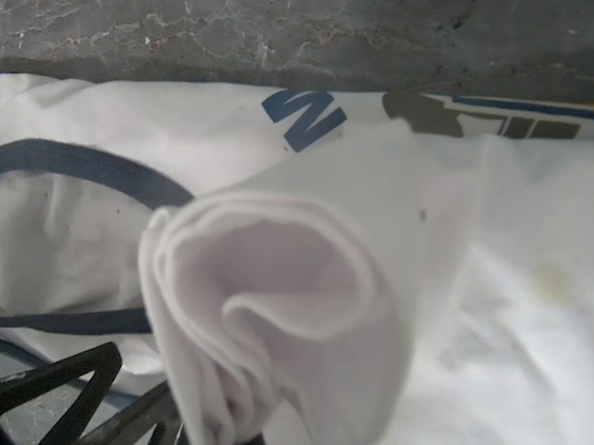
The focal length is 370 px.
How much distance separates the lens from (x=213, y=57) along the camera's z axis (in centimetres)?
18.0

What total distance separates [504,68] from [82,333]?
0.816ft

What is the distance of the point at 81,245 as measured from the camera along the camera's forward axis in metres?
0.211

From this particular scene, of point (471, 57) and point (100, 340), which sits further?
point (100, 340)

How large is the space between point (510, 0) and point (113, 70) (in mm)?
187

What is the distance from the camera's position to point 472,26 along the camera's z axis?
0.164 m

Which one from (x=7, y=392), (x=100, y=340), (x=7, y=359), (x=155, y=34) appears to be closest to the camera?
(x=7, y=392)

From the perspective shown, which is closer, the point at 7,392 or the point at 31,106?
the point at 7,392

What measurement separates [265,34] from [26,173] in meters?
0.166

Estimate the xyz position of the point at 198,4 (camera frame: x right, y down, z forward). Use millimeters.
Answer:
(-50, -102, 176)

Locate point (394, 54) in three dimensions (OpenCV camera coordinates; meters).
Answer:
(0.041, -0.069, 0.170)

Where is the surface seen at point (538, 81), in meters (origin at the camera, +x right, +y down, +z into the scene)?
(0.093, -0.053, 0.165)

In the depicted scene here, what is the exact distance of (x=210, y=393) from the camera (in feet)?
0.265

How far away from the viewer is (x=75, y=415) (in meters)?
0.174

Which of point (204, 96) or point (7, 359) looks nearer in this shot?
point (204, 96)

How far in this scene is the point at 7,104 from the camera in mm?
185

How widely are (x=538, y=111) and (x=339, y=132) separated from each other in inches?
3.02

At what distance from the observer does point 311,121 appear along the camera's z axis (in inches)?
6.97

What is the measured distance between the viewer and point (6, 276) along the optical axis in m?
0.204

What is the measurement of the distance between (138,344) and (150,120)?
0.119 m

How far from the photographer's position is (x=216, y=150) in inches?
7.08

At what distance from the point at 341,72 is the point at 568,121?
90mm

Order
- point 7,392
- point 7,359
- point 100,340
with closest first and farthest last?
point 7,392 → point 100,340 → point 7,359
